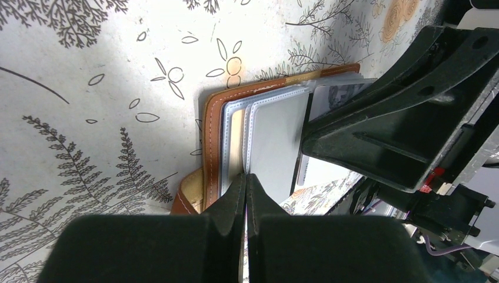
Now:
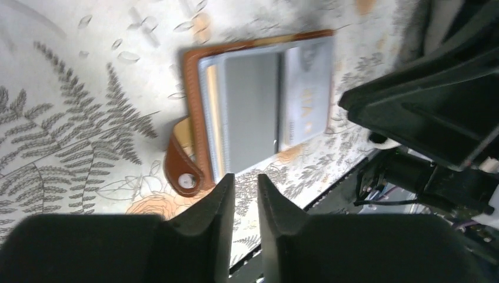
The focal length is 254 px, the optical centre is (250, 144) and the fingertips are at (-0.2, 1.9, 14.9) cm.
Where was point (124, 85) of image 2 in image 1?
[138, 151]
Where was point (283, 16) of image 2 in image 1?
[319, 49]
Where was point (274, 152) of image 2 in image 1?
[289, 195]
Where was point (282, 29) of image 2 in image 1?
[316, 64]
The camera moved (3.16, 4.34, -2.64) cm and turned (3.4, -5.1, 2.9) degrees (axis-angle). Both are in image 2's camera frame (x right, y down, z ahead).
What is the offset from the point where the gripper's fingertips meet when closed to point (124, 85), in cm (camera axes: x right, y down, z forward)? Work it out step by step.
Same point in image 1: (138, 151)
Lens distortion: small
Corrected for the turn = (138, 151) rotated by (-3.4, 5.1, -2.9) degrees = (165, 171)
Disparity in y = 171 − 85 = 86 px
Pixels from centre = 171 − 144 = 27 px
Depth = (focal length × move down − pixels from centre × move ahead) ÷ disparity = (254 × 4.34 − 27 × (-2.64)) ÷ 86 = (1102.36 − (-71.28)) ÷ 86 = 1173.64 ÷ 86 = 13.6 cm
Right of the camera = (x − centre x) × depth ÷ focal length = (124 − 250) × 13.6 ÷ 254 = -6.7 cm
Down from the camera = (y − centre y) × depth ÷ focal length = (85 − 144) × 13.6 ÷ 254 = -3.2 cm
Offset = (right, down, depth) − fingertips = (-6.7, -3.2, 13.6) − (-0.2, 1.9, 14.9) = (-6.5, -5.1, -1.3) cm
If I closed now, would that point be between the fingertips? no
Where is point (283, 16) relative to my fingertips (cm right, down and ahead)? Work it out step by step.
Same point in image 1: (319, 49)
Lens distortion: small
Corrected for the turn = (319, 49) rotated by (-3.4, 5.1, -2.9) degrees = (338, 60)
Disparity in x = 338 − 283 = 55 px
Pixels from centre = 338 − 250 = 88 px
Depth = (focal length × move right − pixels from centre × move ahead) ÷ disparity = (254 × 3.16 − 88 × (-2.64)) ÷ 55 = (802.64 − (-232.32)) ÷ 55 = 1034.96 ÷ 55 = 18.8 cm
Right of the camera = (x − centre x) × depth ÷ focal length = (283 − 250) × 18.8 ÷ 254 = 2.4 cm
Down from the camera = (y − centre y) × depth ÷ focal length = (16 − 144) × 18.8 ÷ 254 = -9.5 cm
Offset = (right, down, depth) − fingertips = (2.4, -9.5, 18.8) − (-0.2, 1.9, 14.9) = (2.6, -11.4, 3.9) cm
If I closed now, would that point be between the fingertips? no
